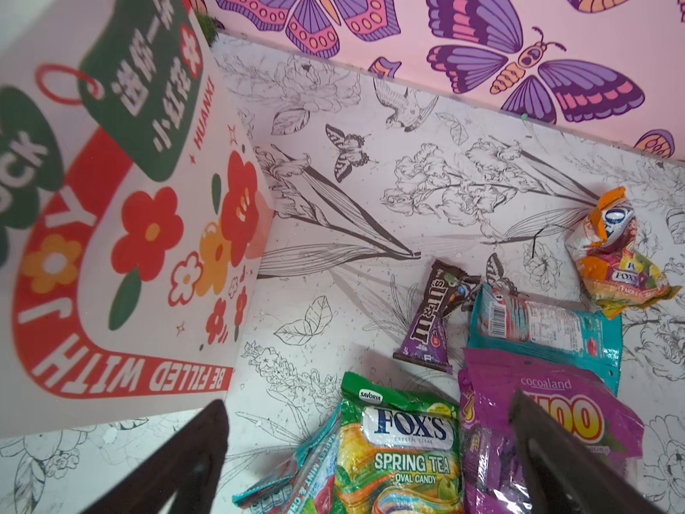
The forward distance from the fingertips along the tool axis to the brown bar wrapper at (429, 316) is 18.7 centimeters.
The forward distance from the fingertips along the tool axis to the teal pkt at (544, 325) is 19.3 centimeters.
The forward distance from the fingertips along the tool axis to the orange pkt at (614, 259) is 24.3 centimeters.
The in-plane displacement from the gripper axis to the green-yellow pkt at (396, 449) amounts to 2.3 centimeters right and 17.6 centimeters down.
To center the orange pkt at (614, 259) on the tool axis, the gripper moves 28.8 centimeters right and 7.2 centimeters down.
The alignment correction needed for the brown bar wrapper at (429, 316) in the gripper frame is 6.2 centimeters right and 10.9 centimeters down.
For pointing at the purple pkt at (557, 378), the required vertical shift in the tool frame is down.
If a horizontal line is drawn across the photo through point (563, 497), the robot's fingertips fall above it.
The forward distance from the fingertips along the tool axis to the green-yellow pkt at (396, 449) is 9.6 centimeters.
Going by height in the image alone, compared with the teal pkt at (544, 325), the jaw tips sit lower.
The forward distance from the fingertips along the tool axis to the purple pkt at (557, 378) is 12.2 centimeters.
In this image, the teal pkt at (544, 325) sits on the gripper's right.
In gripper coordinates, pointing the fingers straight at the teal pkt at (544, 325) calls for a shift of 19.2 centimeters right and 12.3 centimeters down.
